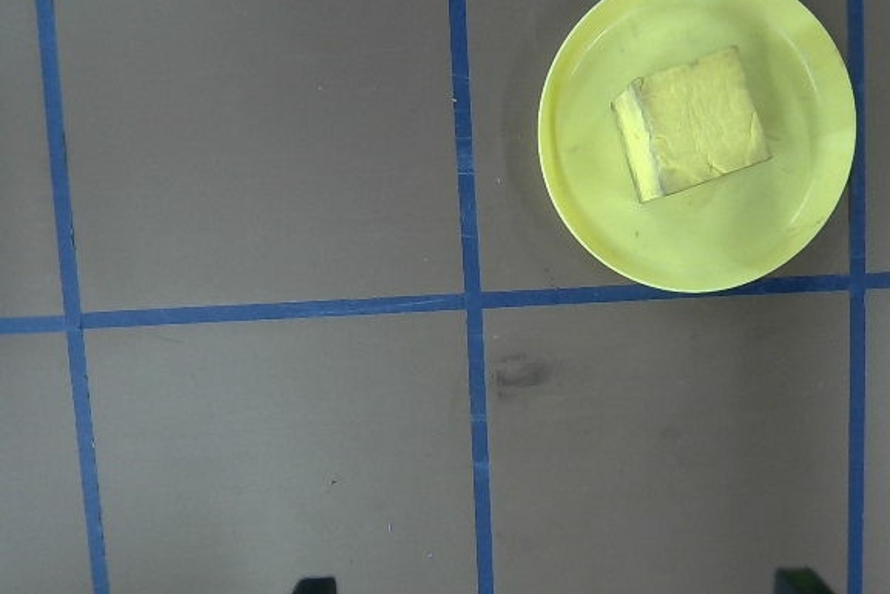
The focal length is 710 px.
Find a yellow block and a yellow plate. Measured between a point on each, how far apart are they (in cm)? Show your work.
Yellow block: pixel (693, 124), depth ≈ 37.1 cm
Yellow plate: pixel (600, 216), depth ≈ 43.2 cm
Difference across the image ≈ 5.6 cm
Depth difference = 43.2 − 37.1 = 6.1 cm
Straight-line distance = √(difference across the image² + depth difference²) = √(5.6² + 6.1²) = 8.3 cm
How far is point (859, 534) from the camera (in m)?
0.459
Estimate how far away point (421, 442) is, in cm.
44.7
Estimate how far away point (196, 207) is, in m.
0.429
